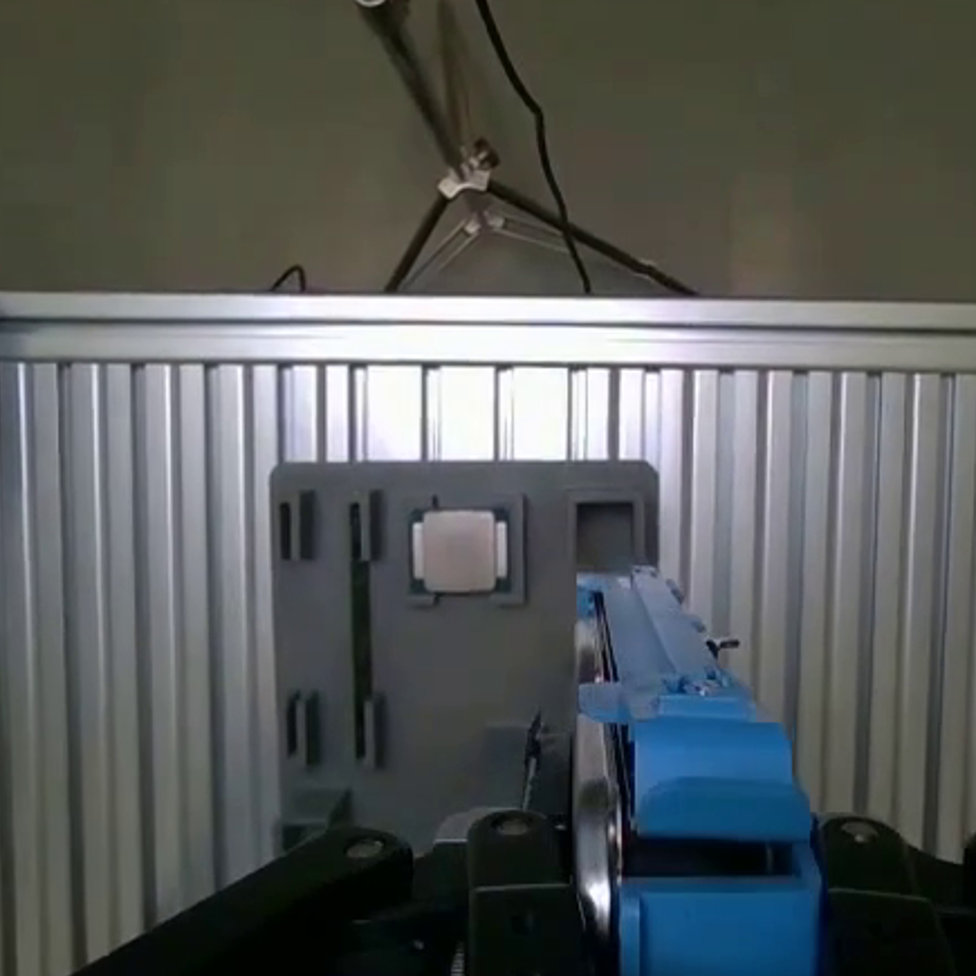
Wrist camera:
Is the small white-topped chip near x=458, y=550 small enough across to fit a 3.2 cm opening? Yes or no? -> no
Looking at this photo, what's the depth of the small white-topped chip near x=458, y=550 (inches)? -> ~18.1 in
